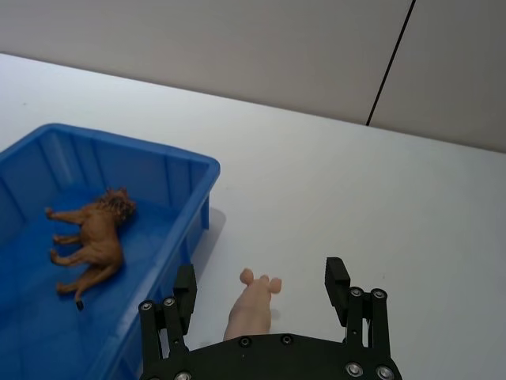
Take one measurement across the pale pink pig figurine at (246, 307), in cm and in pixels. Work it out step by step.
Physical size: about 2.5 cm
Endpoints: (234, 304), (270, 313)
Size in the image = sqrt((270 - 234)^2 + (313 - 304)^2) = 37 px
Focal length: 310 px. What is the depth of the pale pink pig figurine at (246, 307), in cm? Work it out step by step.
Distance = focal length * physical size / size in the image = 310 * 2.5 / 37 = 20.9 cm
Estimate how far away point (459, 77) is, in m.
0.42
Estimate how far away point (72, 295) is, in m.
0.25
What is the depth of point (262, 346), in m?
0.11
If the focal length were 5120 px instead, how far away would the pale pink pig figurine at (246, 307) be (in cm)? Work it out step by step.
Distance = focal length * physical size / size in the image = 5120 * 2.5 / 37 = 345.9 cm
